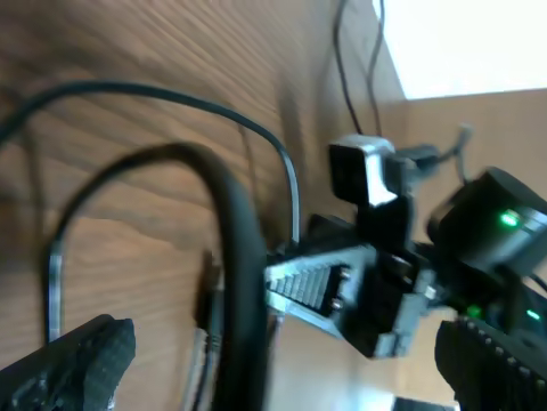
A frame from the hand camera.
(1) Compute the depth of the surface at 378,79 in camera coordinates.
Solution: about 64.7cm
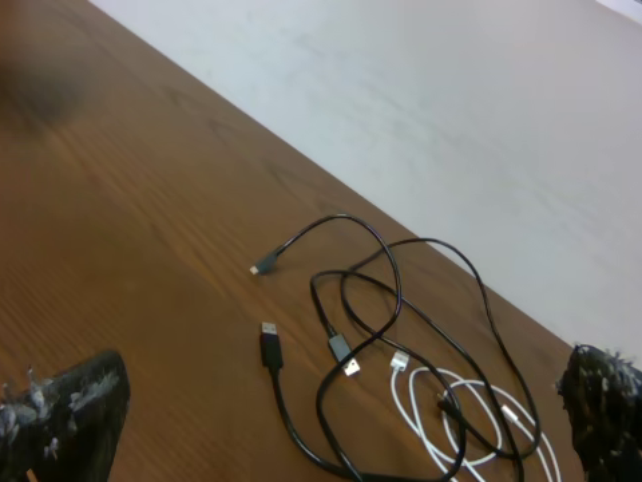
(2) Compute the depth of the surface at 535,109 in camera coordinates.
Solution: about 51.8cm
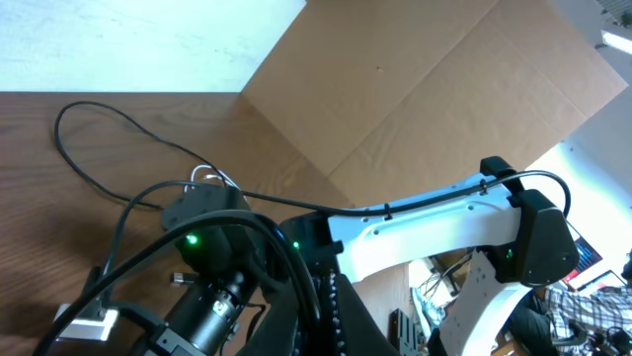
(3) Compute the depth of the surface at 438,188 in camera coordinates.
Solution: about 103.8cm
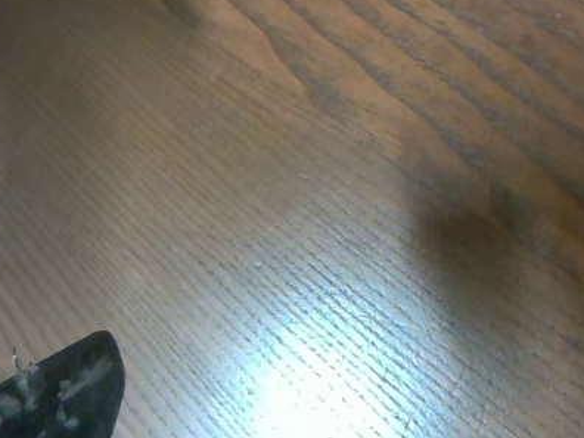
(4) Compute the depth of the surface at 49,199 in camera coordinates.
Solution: about 24.5cm
